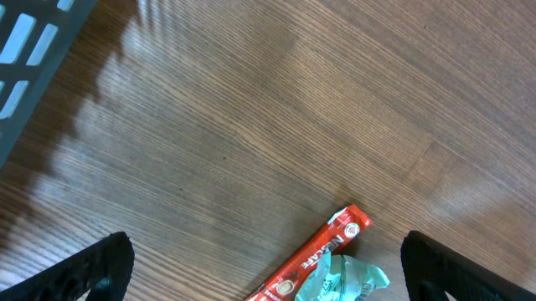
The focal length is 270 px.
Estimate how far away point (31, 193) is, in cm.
21.7
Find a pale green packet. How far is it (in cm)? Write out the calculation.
Position in the image: (343, 280)
Edge pixels: (307, 277), (387, 277)
Apparent size = 387 - 307 = 80 px
Real size ≈ 6.9 cm
Depth = focal length · real size / apparent size = 270 · 6.9 / 80 = 23.3 cm
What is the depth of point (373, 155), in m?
0.26
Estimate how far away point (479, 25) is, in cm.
24.8
